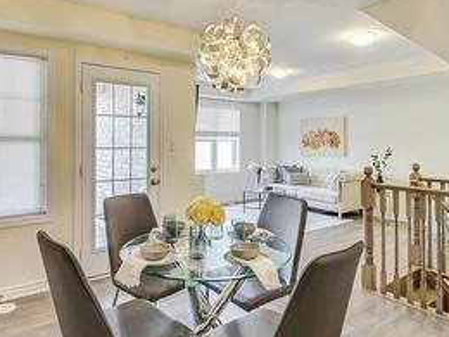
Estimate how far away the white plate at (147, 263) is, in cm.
186.3
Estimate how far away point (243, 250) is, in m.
1.88
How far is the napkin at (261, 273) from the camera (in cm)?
172.2
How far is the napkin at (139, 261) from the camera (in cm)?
178.7
